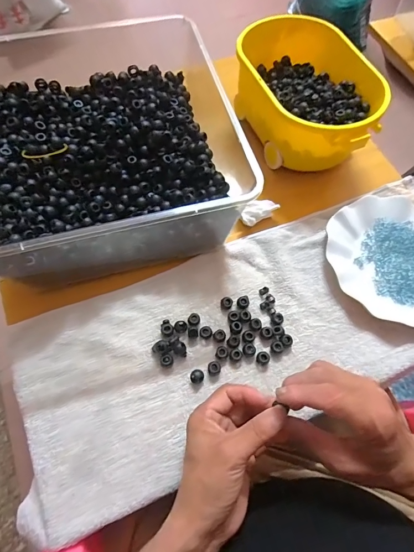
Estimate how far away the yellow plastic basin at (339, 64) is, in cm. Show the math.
Edge pixels: (309, 15), (309, 172)
True size: about 23.1 cm
Apparent size = 172 - 15 = 157 px
Focal length: about 330 px
Depth = focal length * true size / apparent size = 330 * 23.1 / 157 = 48.6 cm
